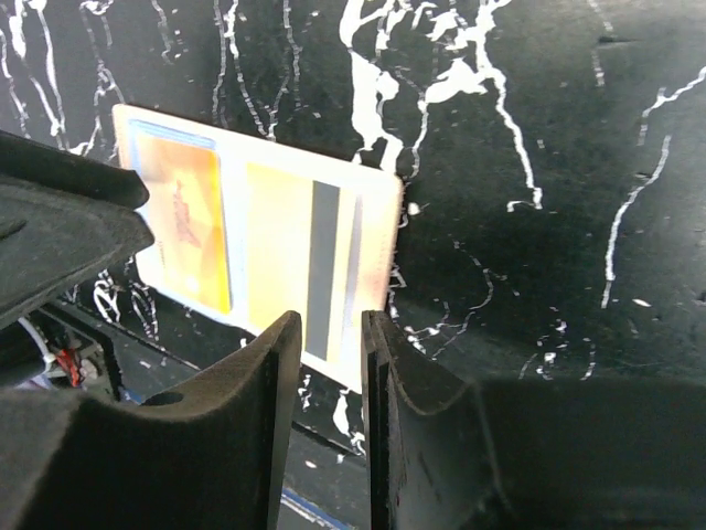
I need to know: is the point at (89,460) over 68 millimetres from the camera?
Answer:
no
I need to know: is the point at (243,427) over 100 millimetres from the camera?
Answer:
no
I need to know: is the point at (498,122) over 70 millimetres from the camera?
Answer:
yes
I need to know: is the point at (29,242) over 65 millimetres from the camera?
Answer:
yes
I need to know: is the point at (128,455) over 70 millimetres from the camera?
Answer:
no
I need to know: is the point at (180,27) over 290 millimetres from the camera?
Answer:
no
